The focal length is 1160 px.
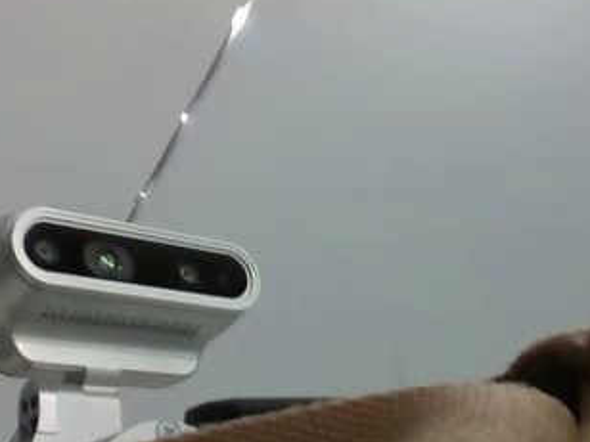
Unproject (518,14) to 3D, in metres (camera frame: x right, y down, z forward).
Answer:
(0.188, -0.174, 0.978)

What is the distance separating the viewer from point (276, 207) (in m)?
0.878

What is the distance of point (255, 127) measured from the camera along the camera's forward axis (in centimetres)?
88.0

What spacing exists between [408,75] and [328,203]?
0.128 m

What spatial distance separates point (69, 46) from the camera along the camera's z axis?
837 mm

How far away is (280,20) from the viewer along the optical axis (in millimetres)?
897

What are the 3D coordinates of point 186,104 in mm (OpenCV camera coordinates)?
(-78, -84, 863)

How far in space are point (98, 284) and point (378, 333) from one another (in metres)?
0.618

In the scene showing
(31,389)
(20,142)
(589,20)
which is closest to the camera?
(31,389)

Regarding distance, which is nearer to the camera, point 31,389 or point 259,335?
point 31,389

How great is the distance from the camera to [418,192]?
0.925 meters

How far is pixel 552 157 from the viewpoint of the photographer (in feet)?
3.198

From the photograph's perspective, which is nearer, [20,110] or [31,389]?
[31,389]

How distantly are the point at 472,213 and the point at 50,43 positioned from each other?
0.349 m

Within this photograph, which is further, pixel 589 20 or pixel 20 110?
pixel 589 20

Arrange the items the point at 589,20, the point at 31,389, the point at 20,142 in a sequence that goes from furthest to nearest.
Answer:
1. the point at 589,20
2. the point at 20,142
3. the point at 31,389

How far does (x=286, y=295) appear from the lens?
2.867 feet

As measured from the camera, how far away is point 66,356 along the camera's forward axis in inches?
11.83

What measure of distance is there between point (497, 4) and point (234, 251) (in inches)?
27.50

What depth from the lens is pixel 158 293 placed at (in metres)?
0.304

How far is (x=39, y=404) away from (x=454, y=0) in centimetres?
72.7

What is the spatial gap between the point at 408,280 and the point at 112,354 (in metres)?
0.621

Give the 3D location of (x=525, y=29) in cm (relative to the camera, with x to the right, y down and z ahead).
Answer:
(19.5, -16.2, 97.9)
